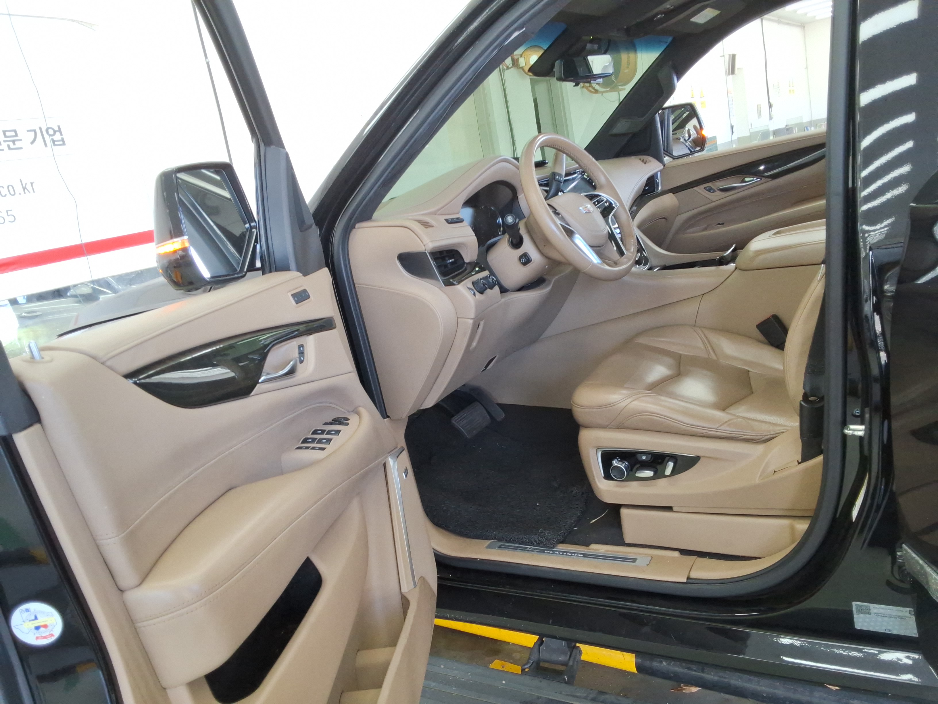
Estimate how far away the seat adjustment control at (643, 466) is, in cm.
155.0
